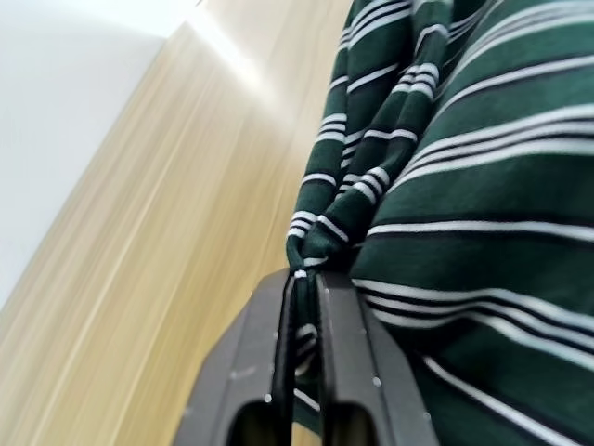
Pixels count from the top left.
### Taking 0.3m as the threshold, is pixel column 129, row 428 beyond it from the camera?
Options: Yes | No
No

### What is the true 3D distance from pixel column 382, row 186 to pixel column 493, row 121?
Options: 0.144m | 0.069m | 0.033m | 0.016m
0.033m

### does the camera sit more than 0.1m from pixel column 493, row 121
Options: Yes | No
No

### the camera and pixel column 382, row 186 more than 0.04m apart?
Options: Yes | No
Yes

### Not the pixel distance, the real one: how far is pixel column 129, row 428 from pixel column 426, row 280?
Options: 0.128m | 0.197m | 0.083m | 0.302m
0.197m

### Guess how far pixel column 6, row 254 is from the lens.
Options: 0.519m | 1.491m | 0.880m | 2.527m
0.519m

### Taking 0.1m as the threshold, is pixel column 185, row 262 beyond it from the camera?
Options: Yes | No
Yes

